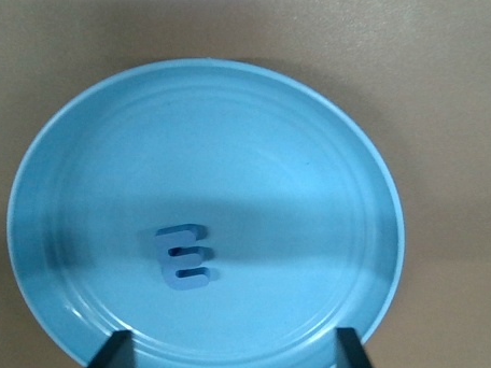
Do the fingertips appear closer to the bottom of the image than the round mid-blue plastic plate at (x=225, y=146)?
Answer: yes
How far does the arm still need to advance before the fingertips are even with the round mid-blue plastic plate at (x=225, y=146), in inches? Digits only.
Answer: 2.1
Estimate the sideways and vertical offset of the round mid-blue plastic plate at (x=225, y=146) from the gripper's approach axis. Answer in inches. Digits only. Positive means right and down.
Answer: [-0.3, -3.0]
